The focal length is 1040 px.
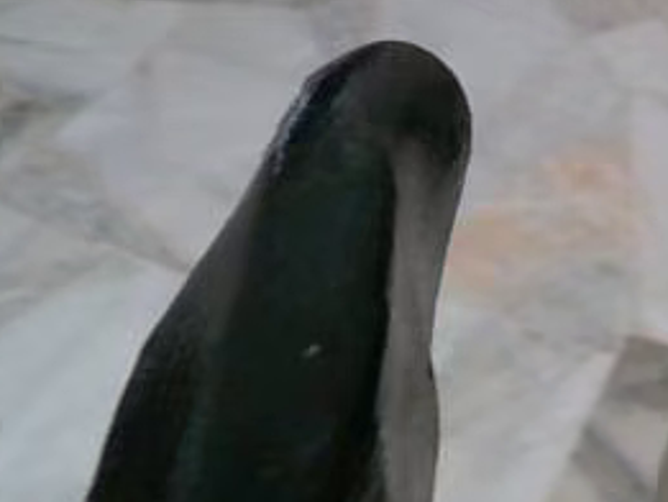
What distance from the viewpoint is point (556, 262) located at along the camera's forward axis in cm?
102.7

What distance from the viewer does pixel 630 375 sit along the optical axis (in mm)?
927

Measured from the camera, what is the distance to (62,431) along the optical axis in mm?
1010

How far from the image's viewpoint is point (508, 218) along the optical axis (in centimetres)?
107.7

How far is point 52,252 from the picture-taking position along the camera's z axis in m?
1.169
